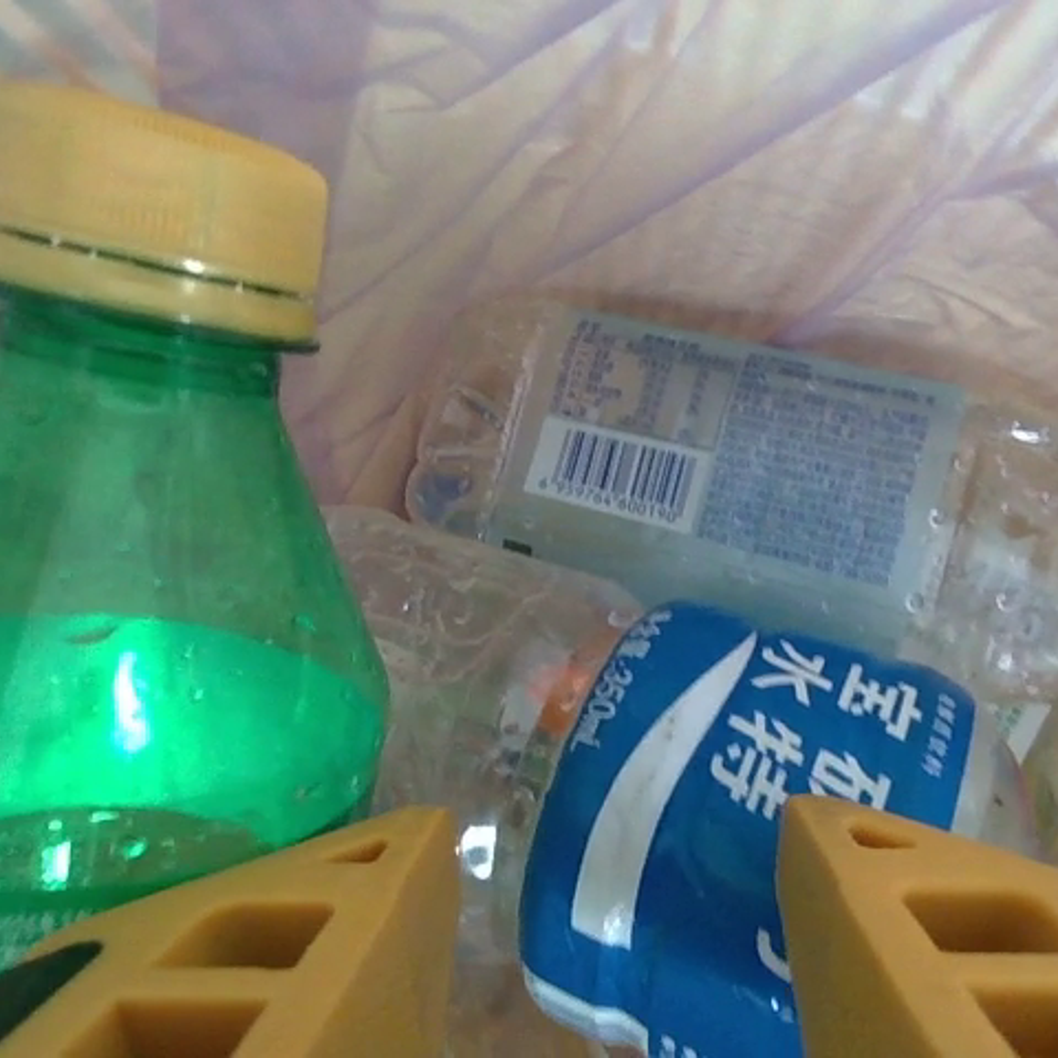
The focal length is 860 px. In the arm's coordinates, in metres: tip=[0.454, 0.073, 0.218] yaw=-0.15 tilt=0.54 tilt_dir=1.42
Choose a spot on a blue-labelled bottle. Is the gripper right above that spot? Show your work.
Blue-labelled bottle: at (724, 818)
Where the gripper would land: (611, 816)
Error right in the picture ≈ 0.013 m
Error up in the picture ≈ 0.001 m
Picture right, in the arm's axes = (cos(yaw), sin(yaw)) = (cos(-0.15), sin(-0.15)) = (0.989, -0.149)
Picture up, in the arm's axes = (-sin(yaw), cos(yaw)) = (0.149, 0.989)
Move = error right · picture right + error up · picture up = 0.013 · (0.989, -0.149) + 0.001 · (0.149, 0.989) = (0.013, -0.001) m
Goal = tip + move = (0.454, 0.073) + (0.013, -0.001) = (0.467, 0.072) m
Distance to move = √(0.013² + (-0.001)²) = 0.013 m
Lined up (within 0.02 m)? 0.013 < 0.02, so yes
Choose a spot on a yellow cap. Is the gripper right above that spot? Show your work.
Yellow cap: at (146, 210)
Where the gripper would land: (611, 816)
Error right in the picture ≈ -0.038 m
Error up in the picture ≈ 0.058 m
Picture right, in the arm's axes = (cos(yaw), sin(yaw)) = (cos(-0.15), sin(-0.15)) = (0.989, -0.149)
Picture up, in the arm's axes = (-sin(yaw), cos(yaw)) = (0.149, 0.989)
Move = error right · picture right + error up · picture up = -0.038 · (0.989, -0.149) + 0.058 · (0.149, 0.989) = (-0.029, 0.063) m
Goal = tip + move = (0.454, 0.073) + (-0.029, 0.063) = (0.425, 0.136) m
Distance to move = √((-0.029)² + 0.063²) = 0.069 m
Lined up (within 0.02 m)? 0.069 ≥ 0.02, so no
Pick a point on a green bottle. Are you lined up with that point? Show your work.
Green bottle: at (131, 664)
Where the gripper would land: (611, 816)
Error right in the picture ≈ -0.041 m
Error up in the picture ≈ 0.020 m
Picture right, in the arm's axes = (cos(yaw), sin(yaw)) = (cos(-0.15), sin(-0.15)) = (0.989, -0.149)
Picture up, in the arm's axes = (-sin(yaw), cos(yaw)) = (0.149, 0.989)
Move = error right · picture right + error up · picture up = -0.041 · (0.989, -0.149) + 0.020 · (0.149, 0.989) = (-0.038, 0.026) m
Goal = tip + move = (0.454, 0.073) + (-0.038, 0.026) = (0.416, 0.099) m
Distance to move = √((-0.038)² + 0.026²) = 0.046 m
Lined up (within 0.02 m)? 0.046 ≥ 0.02, so no
